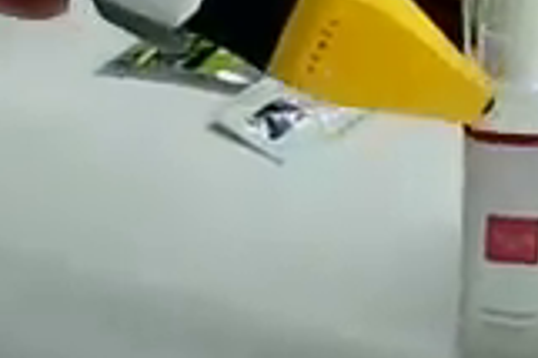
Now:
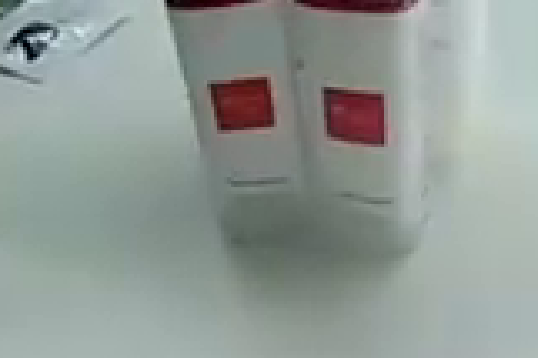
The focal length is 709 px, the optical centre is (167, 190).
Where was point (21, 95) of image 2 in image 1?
[261, 172]
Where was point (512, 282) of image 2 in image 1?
out of view
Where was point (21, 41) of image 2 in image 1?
[265, 117]
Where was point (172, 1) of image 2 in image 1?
[470, 132]
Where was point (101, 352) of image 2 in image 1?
out of view
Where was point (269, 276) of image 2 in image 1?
out of view
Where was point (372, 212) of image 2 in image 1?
out of view
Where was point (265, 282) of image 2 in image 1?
out of view
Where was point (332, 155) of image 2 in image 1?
out of view
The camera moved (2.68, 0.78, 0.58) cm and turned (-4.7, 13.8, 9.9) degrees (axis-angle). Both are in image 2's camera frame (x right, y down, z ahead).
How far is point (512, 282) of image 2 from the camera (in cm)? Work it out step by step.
In image 1: out of view, so can't triangulate
Depth by eye ≈ 17.9 cm
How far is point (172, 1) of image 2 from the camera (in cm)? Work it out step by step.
In image 1: (470, 132)
Lens distortion: too large to triangulate
Depth by eye ≈ 16.3 cm
